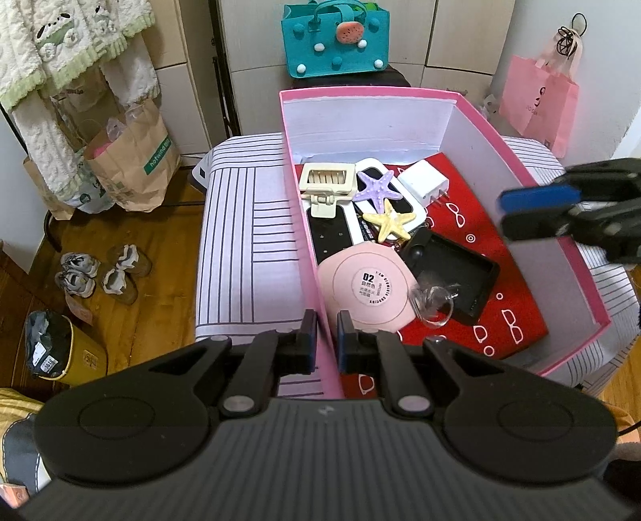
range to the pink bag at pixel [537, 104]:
0.725 m
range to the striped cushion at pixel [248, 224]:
0.313 m
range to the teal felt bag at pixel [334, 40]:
0.692 m
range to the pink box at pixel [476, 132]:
0.282 m
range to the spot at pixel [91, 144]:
0.790 m
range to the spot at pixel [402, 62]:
0.940 m
